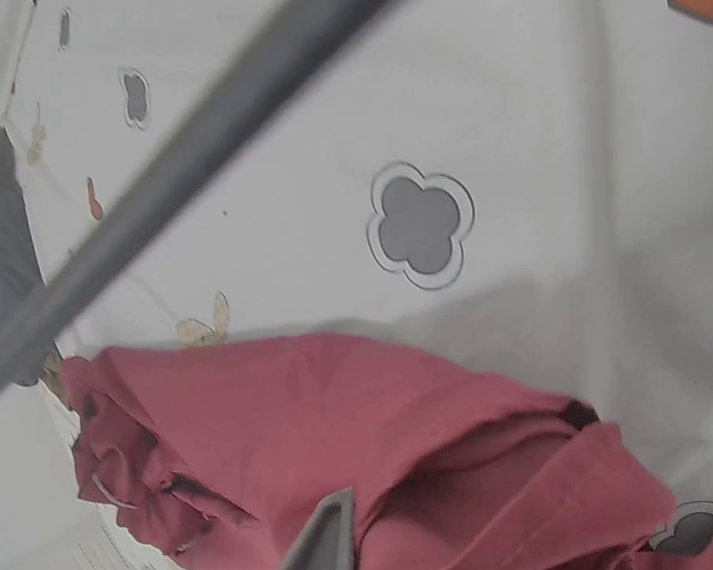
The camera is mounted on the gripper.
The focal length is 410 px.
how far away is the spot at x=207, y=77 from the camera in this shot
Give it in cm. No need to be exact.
20

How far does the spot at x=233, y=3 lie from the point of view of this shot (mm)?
175

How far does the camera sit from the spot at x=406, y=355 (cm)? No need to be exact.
17

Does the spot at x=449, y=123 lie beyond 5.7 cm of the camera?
yes

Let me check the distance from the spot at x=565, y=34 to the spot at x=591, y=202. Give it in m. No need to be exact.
0.05

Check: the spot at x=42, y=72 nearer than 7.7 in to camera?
no

